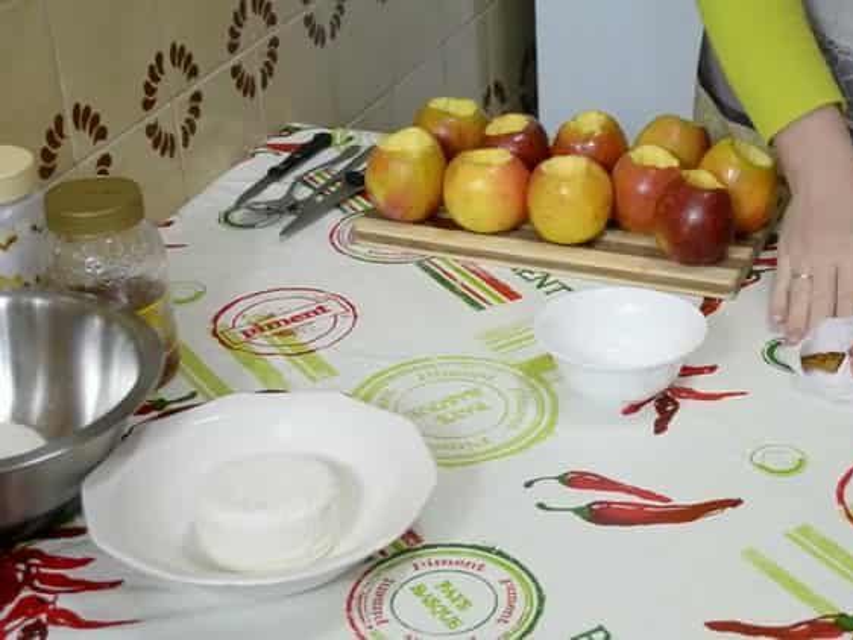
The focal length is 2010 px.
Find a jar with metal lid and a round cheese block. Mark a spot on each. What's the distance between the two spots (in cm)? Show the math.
Jar with metal lid: pixel (111, 252), depth ≈ 146.8 cm
Round cheese block: pixel (269, 513), depth ≈ 126.5 cm
Gap across the image ≈ 22.5 cm
Depth gap = 146.8 − 126.5 = 20.3 cm
Distance = √(gap across the image² + depth gap²) = √(22.5² + 20.3²) = 30.3 cm
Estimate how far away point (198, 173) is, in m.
1.820
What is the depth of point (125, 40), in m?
1.675
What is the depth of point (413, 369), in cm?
151.2
